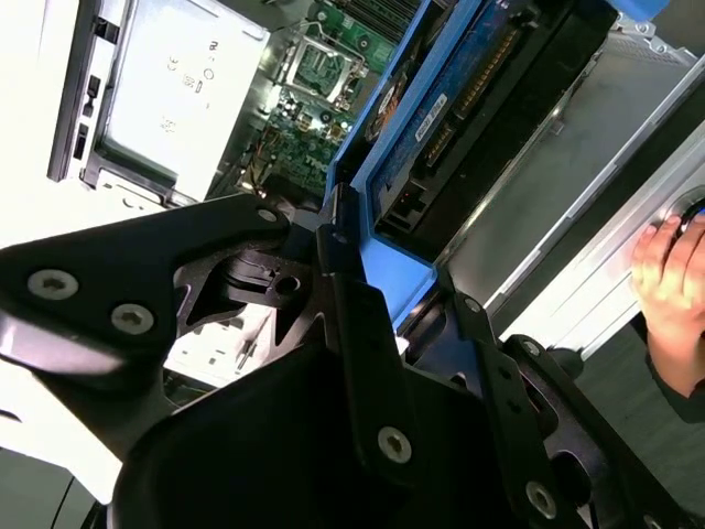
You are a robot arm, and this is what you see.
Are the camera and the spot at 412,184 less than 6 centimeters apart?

No.

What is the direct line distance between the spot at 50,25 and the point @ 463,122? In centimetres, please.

25.9 centimeters.

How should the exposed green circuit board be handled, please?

Gently, by its edges, with anti-static protection.

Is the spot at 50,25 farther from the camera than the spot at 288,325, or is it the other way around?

The spot at 50,25.

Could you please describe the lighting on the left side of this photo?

It is very bright there, with the white surfaces overexposed and washed out.

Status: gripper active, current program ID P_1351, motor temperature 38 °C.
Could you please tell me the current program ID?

P_1351

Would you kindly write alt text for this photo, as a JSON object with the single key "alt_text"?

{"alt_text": "A black robotic gripper close to a blue-framed electronic part, with a green circuit board behind it and a person's hand at the right."}

